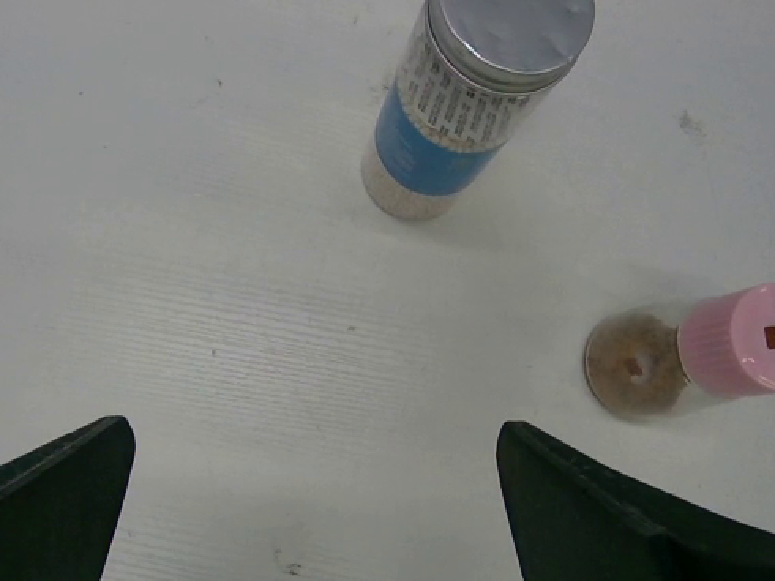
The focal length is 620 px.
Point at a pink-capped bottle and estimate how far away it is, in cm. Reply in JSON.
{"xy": [665, 357], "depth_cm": 29.1}
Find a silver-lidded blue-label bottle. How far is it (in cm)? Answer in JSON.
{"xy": [496, 35], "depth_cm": 20.5}
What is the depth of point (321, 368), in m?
0.333
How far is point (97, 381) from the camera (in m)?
0.318
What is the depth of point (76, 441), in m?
0.123
